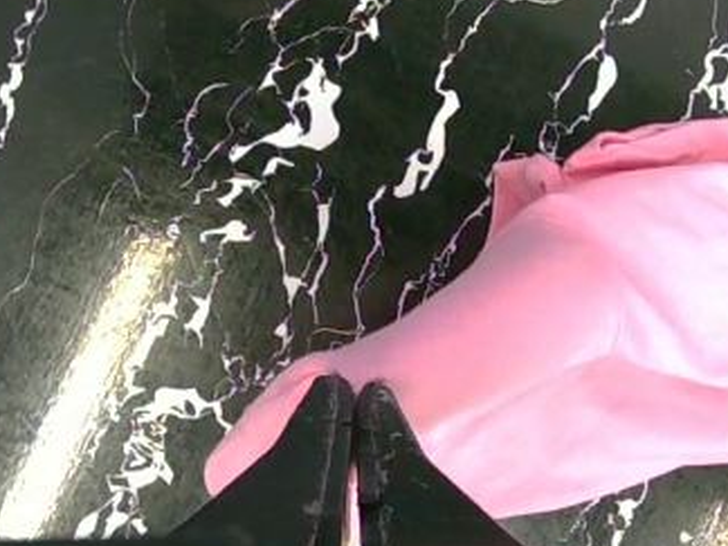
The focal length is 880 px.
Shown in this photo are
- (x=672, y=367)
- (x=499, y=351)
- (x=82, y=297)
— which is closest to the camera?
(x=499, y=351)

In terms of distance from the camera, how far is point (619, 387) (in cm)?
34.5

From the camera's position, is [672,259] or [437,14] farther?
[437,14]

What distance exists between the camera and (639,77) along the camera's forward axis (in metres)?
0.394

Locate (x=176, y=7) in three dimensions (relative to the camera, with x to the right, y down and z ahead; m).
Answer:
(-0.081, -0.115, 0.382)

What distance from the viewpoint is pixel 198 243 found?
0.382 metres

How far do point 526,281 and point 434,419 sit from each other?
2.36 inches

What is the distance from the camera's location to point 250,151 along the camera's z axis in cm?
38.4

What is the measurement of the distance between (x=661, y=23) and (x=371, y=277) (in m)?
0.174

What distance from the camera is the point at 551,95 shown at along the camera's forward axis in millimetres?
392

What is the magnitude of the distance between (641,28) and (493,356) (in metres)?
0.181

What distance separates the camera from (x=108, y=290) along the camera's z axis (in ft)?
1.247

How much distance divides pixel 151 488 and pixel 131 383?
1.86 inches

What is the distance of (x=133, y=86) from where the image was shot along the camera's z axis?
1.250ft

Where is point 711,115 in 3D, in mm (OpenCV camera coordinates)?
(157, -71, 396)

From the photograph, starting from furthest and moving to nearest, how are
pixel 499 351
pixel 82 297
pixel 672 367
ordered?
pixel 82 297, pixel 672 367, pixel 499 351

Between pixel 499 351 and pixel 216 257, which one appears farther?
pixel 216 257

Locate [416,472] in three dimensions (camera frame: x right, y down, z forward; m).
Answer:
(0.006, 0.024, 0.103)

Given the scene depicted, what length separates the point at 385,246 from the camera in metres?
0.387

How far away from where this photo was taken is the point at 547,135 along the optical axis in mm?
392

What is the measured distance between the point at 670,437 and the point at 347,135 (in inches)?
7.34

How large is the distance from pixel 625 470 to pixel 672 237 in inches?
3.87

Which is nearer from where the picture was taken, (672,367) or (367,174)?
(672,367)
